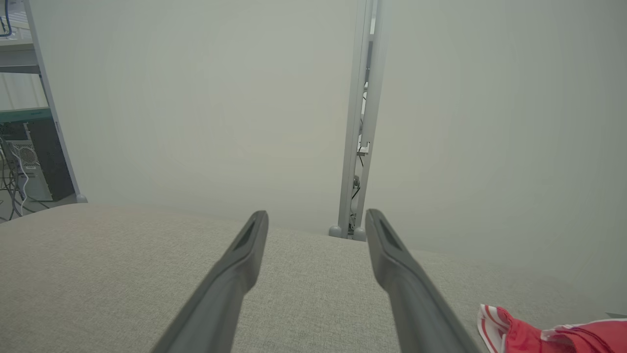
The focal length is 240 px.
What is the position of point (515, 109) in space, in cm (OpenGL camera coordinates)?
(46.8, 15.5, -54.1)

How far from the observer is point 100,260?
351mm

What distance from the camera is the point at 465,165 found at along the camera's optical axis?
601 mm

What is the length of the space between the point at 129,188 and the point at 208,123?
40.2 centimetres

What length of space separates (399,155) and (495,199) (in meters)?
0.263

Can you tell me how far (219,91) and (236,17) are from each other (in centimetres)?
19.4

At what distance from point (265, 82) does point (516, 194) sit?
70.2 cm

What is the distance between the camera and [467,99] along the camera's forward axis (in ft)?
1.844

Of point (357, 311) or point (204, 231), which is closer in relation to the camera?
point (357, 311)

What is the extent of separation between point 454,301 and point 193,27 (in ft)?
2.661

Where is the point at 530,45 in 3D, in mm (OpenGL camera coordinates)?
(477, 286, -502)

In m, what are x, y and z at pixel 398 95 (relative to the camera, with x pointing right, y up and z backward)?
(0.215, 0.201, -0.599)

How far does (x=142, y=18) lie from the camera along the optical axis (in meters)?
0.634

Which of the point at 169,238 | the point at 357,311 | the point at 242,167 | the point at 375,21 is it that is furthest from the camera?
the point at 242,167

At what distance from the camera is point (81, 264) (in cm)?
34.0

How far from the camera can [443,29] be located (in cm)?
53.7

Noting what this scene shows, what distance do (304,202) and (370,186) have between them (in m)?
0.198

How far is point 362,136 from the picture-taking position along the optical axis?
647 millimetres

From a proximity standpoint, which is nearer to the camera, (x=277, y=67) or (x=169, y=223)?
(x=169, y=223)

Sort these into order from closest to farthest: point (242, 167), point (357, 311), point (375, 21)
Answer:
point (357, 311), point (375, 21), point (242, 167)

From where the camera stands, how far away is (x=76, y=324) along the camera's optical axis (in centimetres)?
24.4

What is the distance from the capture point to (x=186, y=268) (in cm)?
33.7
